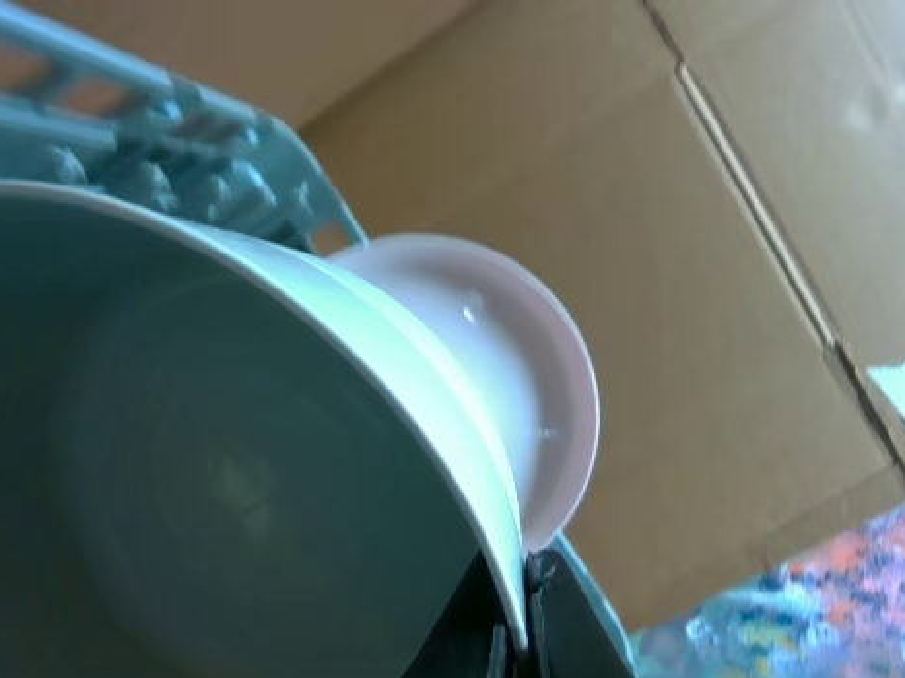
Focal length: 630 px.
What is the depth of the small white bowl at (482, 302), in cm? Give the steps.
True span ≈ 15.9 cm
Opposite edges: (415, 235), (586, 488)
Span in the image = √((586 - 415)² + (488 - 235)²) = 305 px
Distance from the camera = focal length × true span / span in the image = 630 × 15.9 / 305 = 32.8 cm
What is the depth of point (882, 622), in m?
0.801
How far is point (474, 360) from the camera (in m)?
0.335
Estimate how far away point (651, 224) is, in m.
0.757
